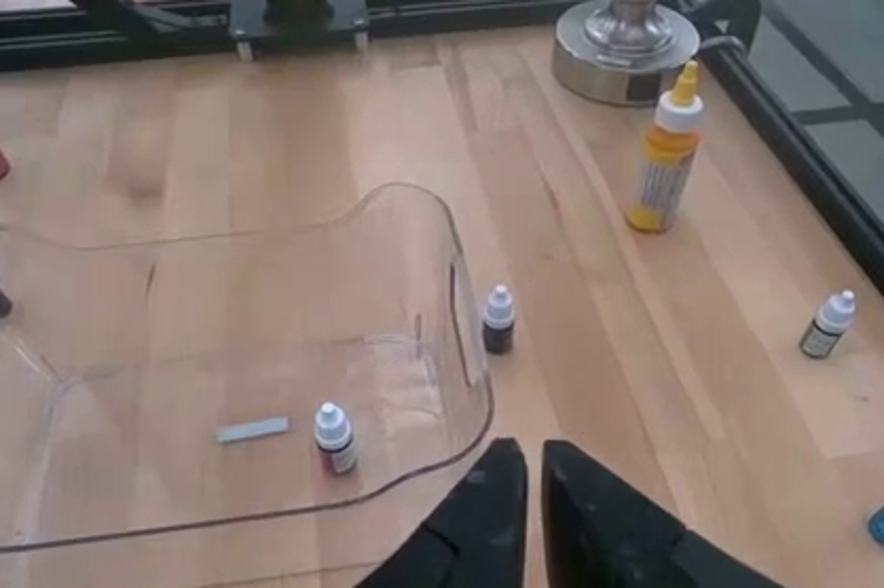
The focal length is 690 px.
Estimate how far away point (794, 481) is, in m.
0.361
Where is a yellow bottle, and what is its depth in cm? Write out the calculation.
Location: (673, 132)
Opposite edges: (644, 229), (695, 63)
Apparent size = sqrt((695 - 644)^2 + (229 - 63)^2) = 174 px
True size: about 11.1 cm
Distance = focal length * true size / apparent size = 690 * 11.1 / 174 = 44.0 cm
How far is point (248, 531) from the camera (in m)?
0.341
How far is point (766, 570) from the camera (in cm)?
33.1
